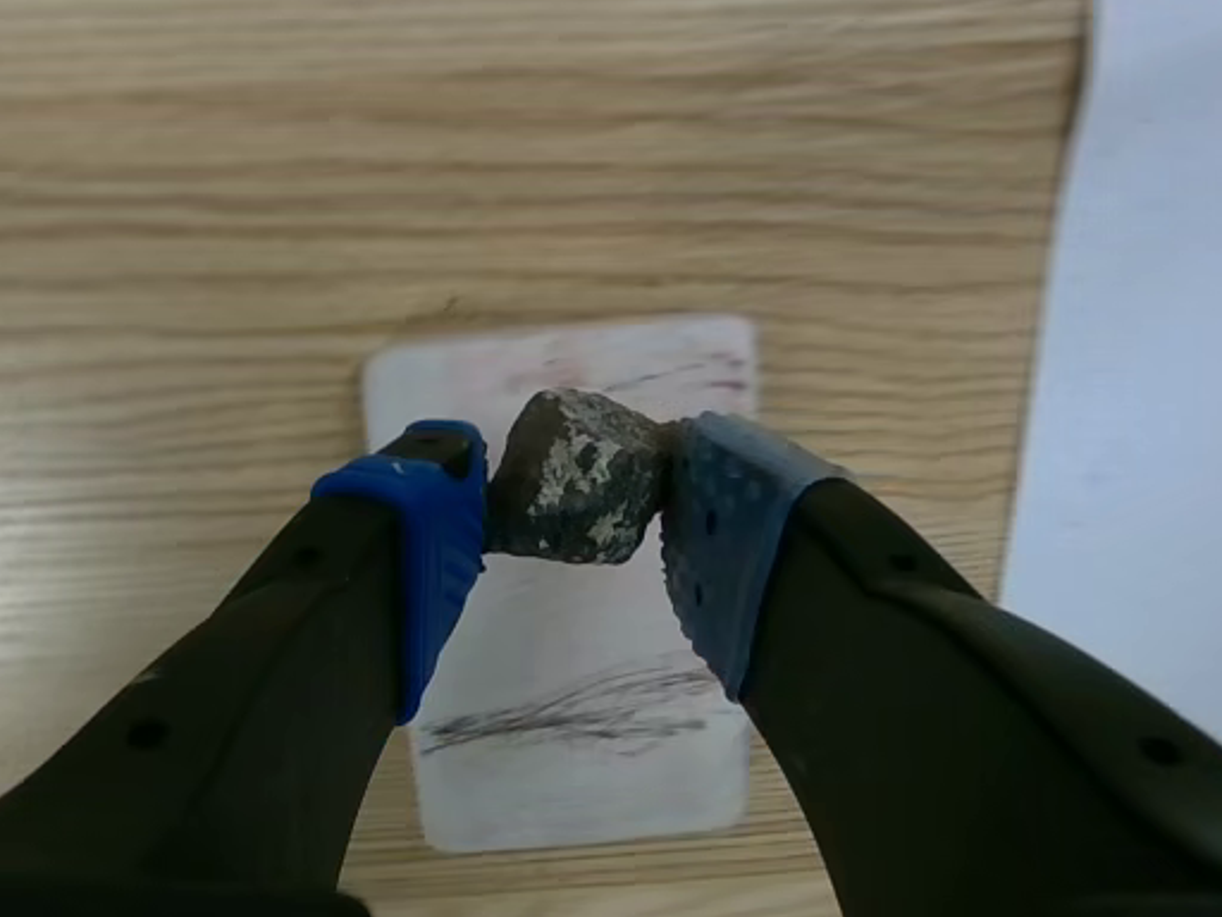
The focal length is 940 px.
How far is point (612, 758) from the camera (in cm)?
17.1
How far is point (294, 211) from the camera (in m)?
0.146
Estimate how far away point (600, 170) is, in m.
0.146
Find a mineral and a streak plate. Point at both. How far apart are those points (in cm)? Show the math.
Mineral: at (578, 478), depth: about 12.1 cm
Streak plate: at (559, 784), depth: about 17.2 cm
Difference in the image plane: about 5.7 cm
Depth difference = 17.2 - 12.1 = 5.1 cm
Distance = sqrt(difference in the image plane^2 + depth difference^2) = sqrt(5.7^2 + 5.1^2) = 7.6 cm
